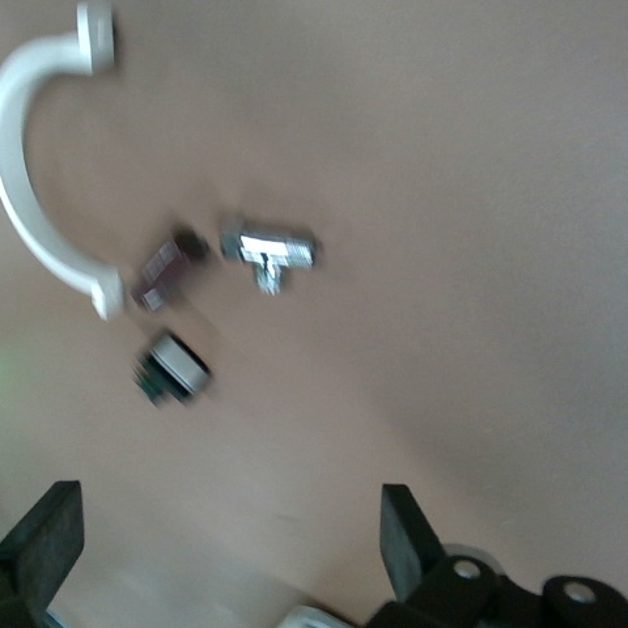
Looking at the image, does the shiny metal fitting located at x=270, y=247 sit to the right of the end effector?
Options: Yes | No

Yes

How big is the sideways gap from the hand to the white curved bracket located at x=8, y=156, and which way?
Options: left by 16.8 cm | right by 16.8 cm

left by 16.8 cm

left or right for the dark brown block located at x=157, y=272
Options: right | left

left

Q: Based on the wrist camera image, which vertical direction must the end effector shift to point directly at the white curved bracket located at x=8, y=156?
Options: up | down

up

Forward distance along the tool axis, fingertips to the dark brown block located at x=157, y=272?
Options: 39.3 cm | 18.8 cm | 9.0 cm | 4.3 cm

18.8 cm

